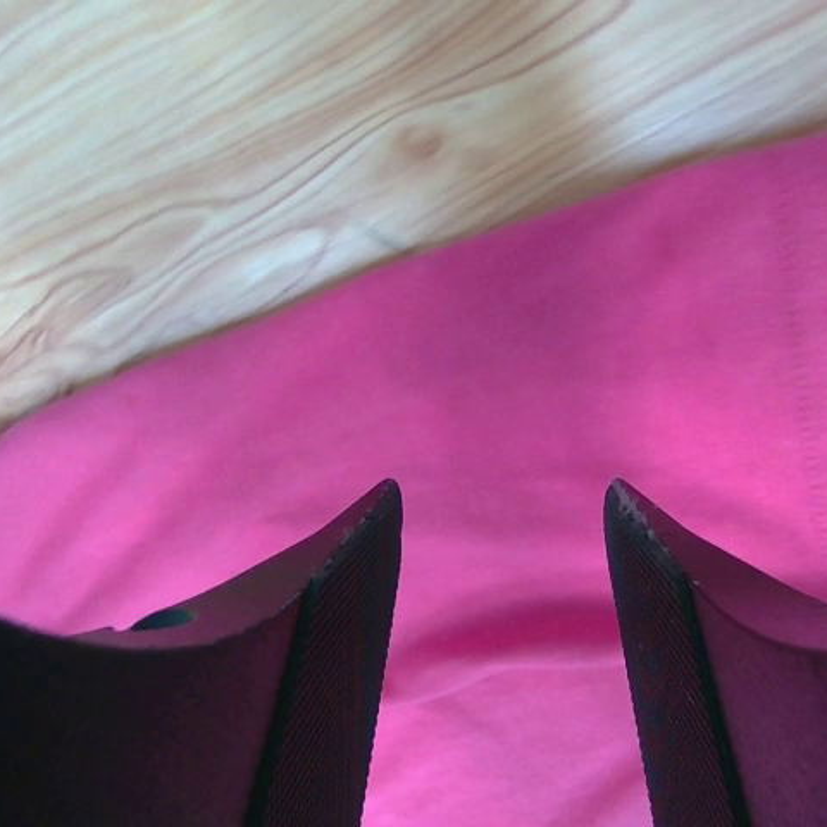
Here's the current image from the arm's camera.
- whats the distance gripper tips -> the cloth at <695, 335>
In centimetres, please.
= 6.3
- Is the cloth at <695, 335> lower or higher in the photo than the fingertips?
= higher
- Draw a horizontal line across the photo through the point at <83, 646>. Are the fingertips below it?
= no
